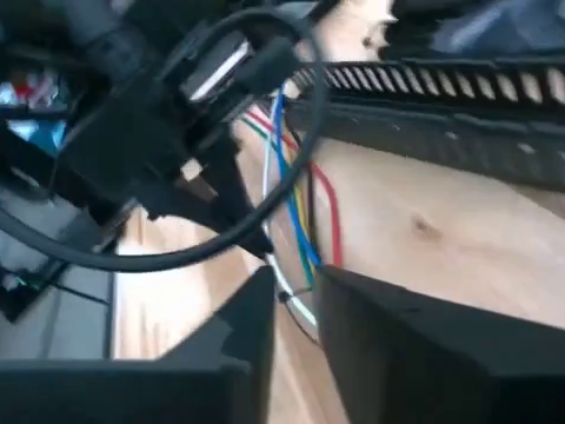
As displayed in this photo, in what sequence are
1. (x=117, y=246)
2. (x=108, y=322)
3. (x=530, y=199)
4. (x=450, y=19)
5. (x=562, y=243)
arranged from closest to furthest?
(x=562, y=243) → (x=530, y=199) → (x=450, y=19) → (x=108, y=322) → (x=117, y=246)

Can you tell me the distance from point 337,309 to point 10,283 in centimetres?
71.6

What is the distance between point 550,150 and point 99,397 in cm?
21.4

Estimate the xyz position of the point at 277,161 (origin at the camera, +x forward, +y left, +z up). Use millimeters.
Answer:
(397, 6, 52)

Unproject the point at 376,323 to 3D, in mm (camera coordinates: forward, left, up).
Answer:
(69, -16, -20)

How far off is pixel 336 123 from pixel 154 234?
0.29 meters

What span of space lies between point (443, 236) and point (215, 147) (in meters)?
0.15

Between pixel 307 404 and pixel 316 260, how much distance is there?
99 millimetres

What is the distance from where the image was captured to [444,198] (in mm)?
255

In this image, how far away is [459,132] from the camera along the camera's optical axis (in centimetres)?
22.2

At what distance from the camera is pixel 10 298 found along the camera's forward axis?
605mm

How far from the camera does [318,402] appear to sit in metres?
0.23

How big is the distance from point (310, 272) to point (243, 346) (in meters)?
0.23

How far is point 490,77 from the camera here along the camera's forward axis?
0.794 feet

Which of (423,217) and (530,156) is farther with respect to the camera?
(423,217)

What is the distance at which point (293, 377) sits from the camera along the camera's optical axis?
246 mm

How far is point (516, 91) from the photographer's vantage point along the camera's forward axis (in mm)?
238

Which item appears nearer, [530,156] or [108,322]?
[530,156]

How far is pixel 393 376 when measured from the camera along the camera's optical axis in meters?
0.06

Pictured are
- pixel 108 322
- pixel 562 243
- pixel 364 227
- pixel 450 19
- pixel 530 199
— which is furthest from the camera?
pixel 108 322

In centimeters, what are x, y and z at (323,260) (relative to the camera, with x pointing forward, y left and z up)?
(28.9, -3.0, -3.7)

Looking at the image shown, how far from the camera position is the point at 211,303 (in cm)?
33.9

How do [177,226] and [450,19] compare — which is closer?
[450,19]
